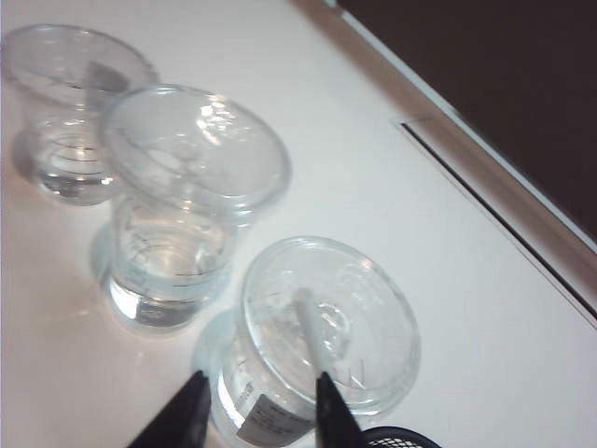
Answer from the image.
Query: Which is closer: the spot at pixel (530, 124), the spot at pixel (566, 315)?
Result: spot at pixel (566, 315)
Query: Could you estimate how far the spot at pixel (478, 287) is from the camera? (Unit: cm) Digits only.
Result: 46.3
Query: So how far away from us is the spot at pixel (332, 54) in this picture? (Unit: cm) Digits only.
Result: 71.7
